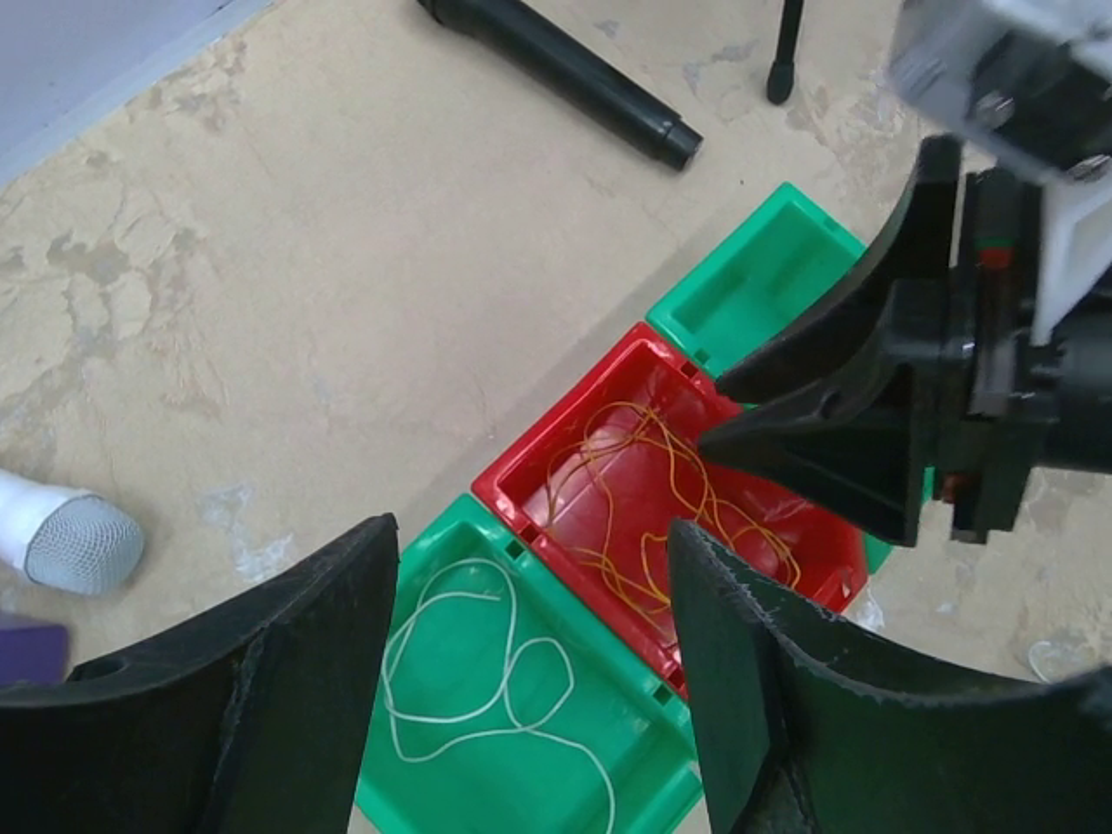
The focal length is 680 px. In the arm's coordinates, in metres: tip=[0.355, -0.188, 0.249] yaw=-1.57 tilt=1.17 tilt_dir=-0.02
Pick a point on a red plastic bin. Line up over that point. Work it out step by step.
Red plastic bin: pixel (619, 490)
Spot straight below the gripper: (520, 604)
Gap right in the picture: about 0.055 m
Gap up in the picture: about 0.063 m
Picture right, in the arm's axes = (cos(yaw), sin(yaw)) = (cos(-1.57), sin(-1.57)) = (0.001, -1.000)
Picture up, in the arm's axes = (-sin(yaw), cos(yaw)) = (1.000, 0.001)
Move = gap right * picture right + gap up * picture up = 0.055 * (0.001, -1.000) + 0.063 * (1.000, 0.001) = (0.063, -0.055) m
Target = tip + move = (0.355, -0.188) + (0.063, -0.055) = (0.418, -0.243) m
Distance to move = sqrt(0.063^2 + (-0.055)^2) = 0.084 m
Lined up already (within 0.02 m)? 0.084 >= 0.02, so no
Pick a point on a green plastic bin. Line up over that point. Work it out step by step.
Green plastic bin: pixel (789, 252)
Spot straight below the gripper: (520, 604)
Gap right in the picture: about 0.152 m
Gap up in the picture: about 0.196 m
Picture right, in the arm's axes = (cos(yaw), sin(yaw)) = (cos(-1.57), sin(-1.57)) = (0.001, -1.000)
Picture up, in the arm's axes = (-sin(yaw), cos(yaw)) = (1.000, 0.001)
Move = gap right * picture right + gap up * picture up = 0.152 * (0.001, -1.000) + 0.196 * (1.000, 0.001) = (0.196, -0.152) m
Target = tip + move = (0.355, -0.188) + (0.196, -0.152) = (0.551, -0.340) m
Distance to move = sqrt(0.196^2 + (-0.152)^2) = 0.248 m
Lined up already (within 0.02 m)? 0.248 >= 0.02, so no
